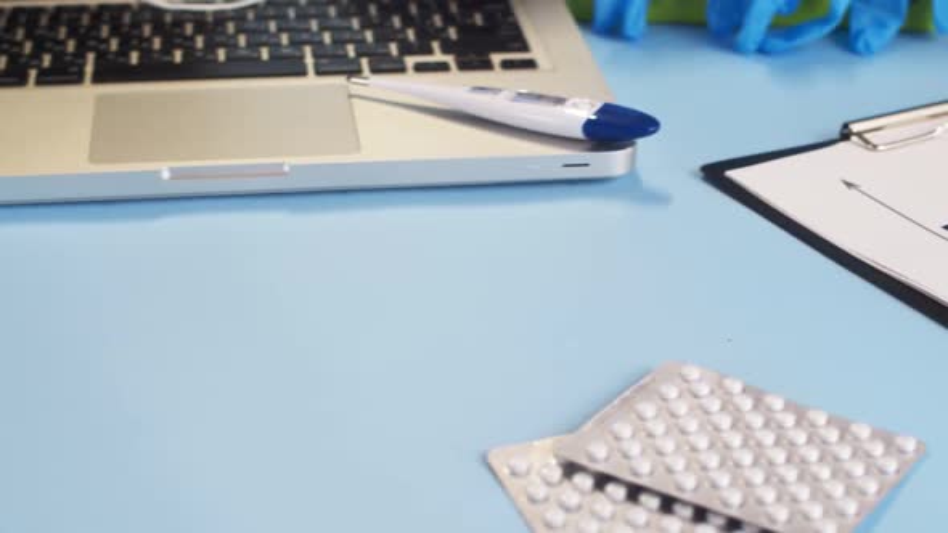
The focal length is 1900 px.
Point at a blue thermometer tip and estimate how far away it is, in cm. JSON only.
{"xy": [619, 124], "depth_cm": 74.0}
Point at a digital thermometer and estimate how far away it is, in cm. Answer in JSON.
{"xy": [532, 109], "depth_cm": 74.9}
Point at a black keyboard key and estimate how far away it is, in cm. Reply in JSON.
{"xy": [196, 71], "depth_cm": 78.9}
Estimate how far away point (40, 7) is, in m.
0.829
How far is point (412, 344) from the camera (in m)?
0.666
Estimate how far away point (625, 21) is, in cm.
88.4
